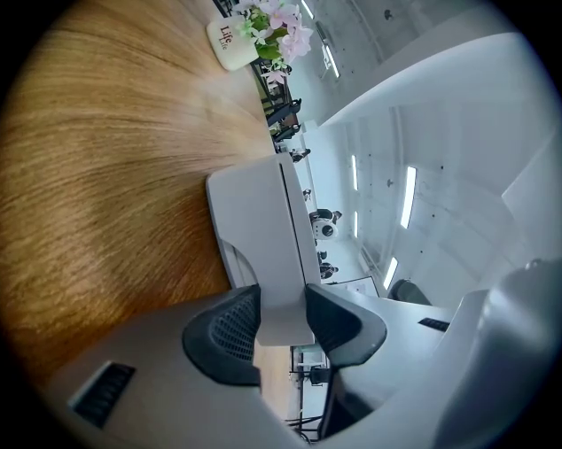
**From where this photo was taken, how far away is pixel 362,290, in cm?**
177.4

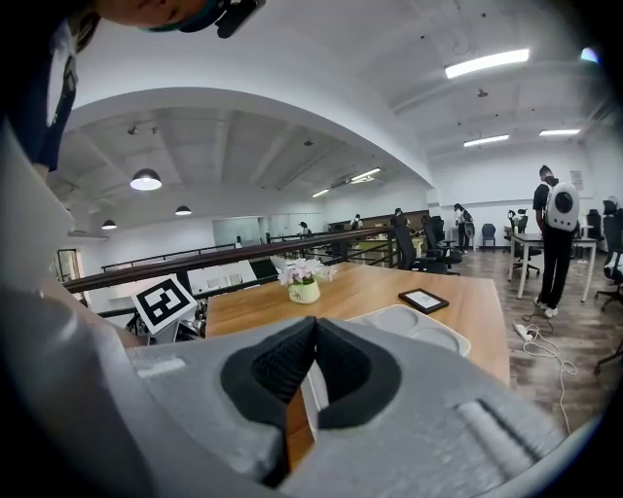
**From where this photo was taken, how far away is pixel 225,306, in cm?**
56.6

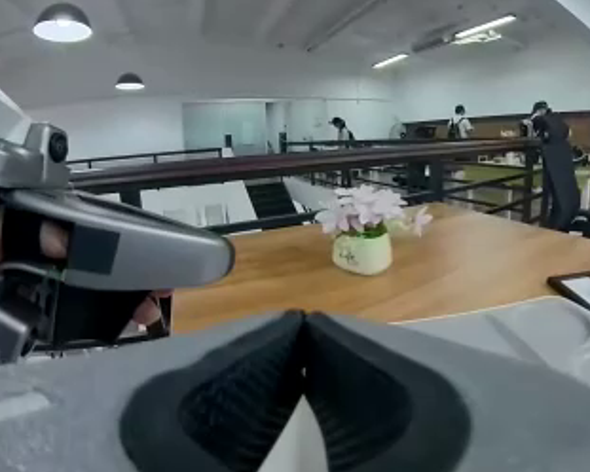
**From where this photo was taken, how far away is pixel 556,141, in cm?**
134.3

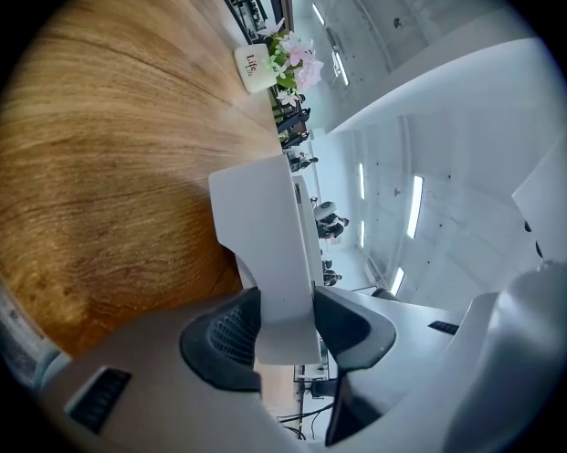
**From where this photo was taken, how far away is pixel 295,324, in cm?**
9.1

